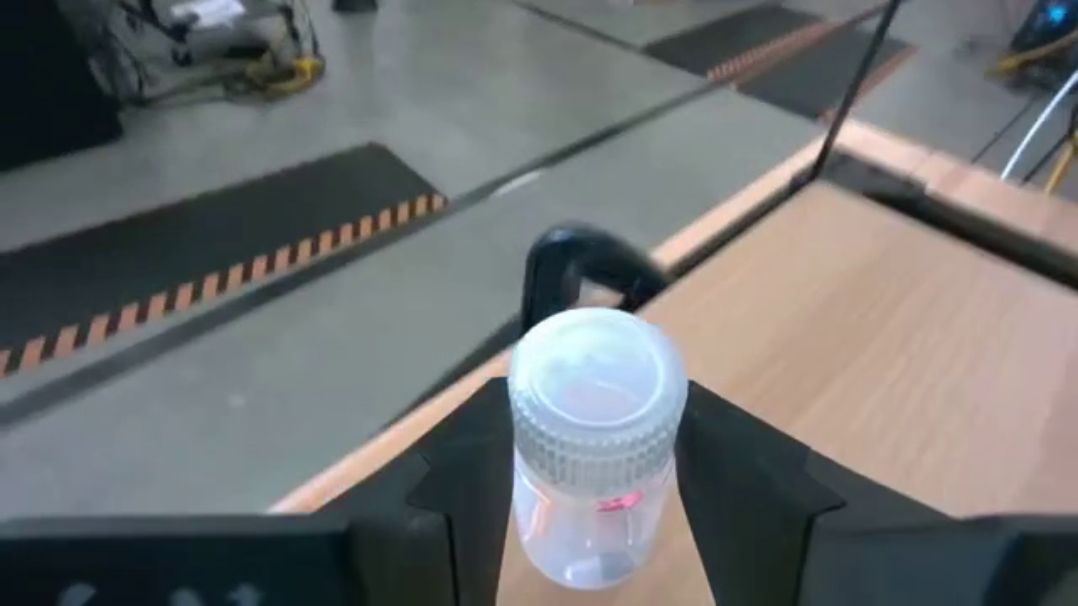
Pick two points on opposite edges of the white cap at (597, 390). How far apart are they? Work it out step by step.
Real size: about 3.8 cm
Edge pixels: (597, 308), (597, 495)
Apparent size = 495 - 308 = 187 px
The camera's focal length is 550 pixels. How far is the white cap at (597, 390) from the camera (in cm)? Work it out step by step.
Distance = focal length * real size / apparent size = 550 * 3.8 / 187 = 11.2 cm
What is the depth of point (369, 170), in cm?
183.3
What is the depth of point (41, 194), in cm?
165.1
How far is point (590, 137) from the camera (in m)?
2.053
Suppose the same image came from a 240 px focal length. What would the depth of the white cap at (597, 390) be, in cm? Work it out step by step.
Distance = focal length * real size / apparent size = 240 * 3.8 / 187 = 4.9 cm
